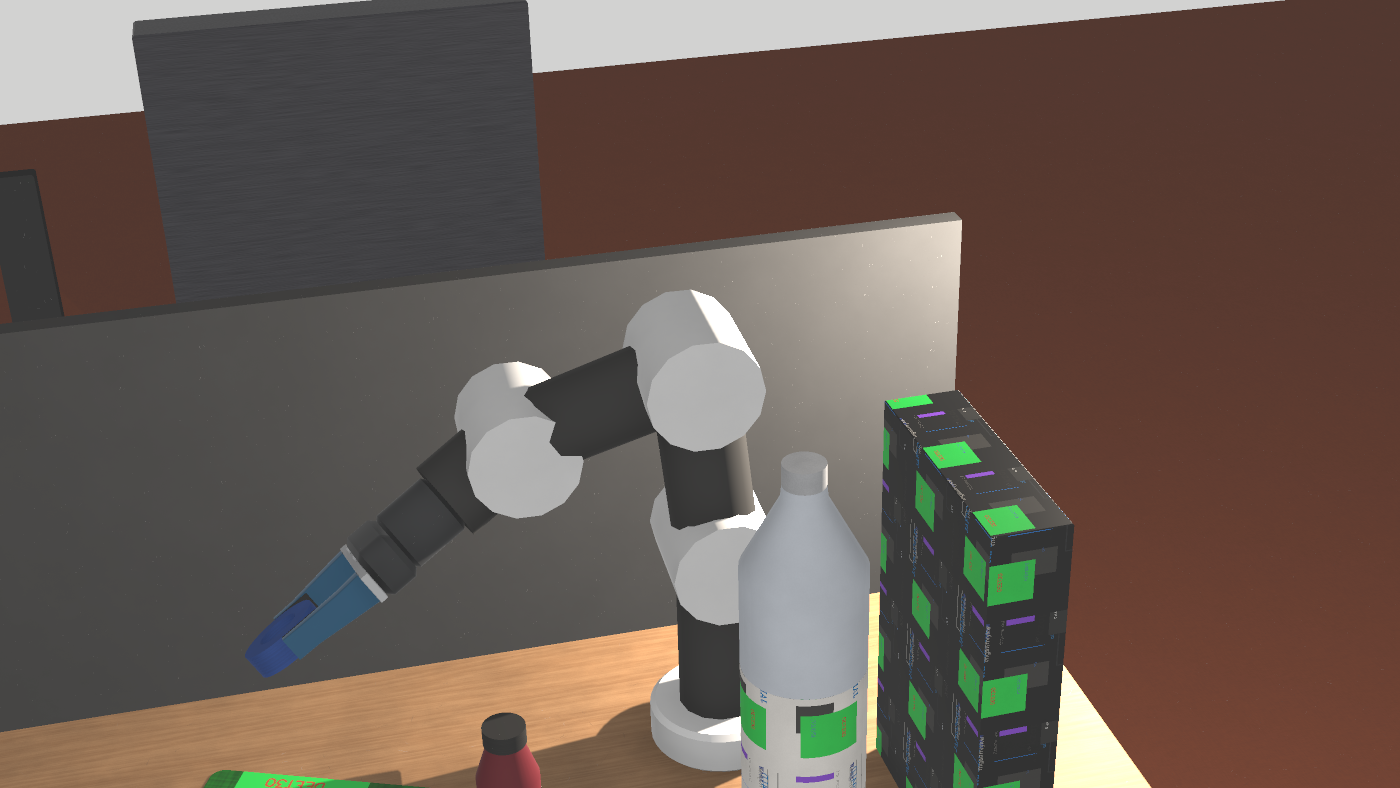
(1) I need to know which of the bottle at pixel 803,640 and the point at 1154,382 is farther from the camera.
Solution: The point at 1154,382.
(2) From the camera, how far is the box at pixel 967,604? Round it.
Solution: Approx. 4 feet.
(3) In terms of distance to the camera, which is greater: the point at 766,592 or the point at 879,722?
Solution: The point at 879,722.
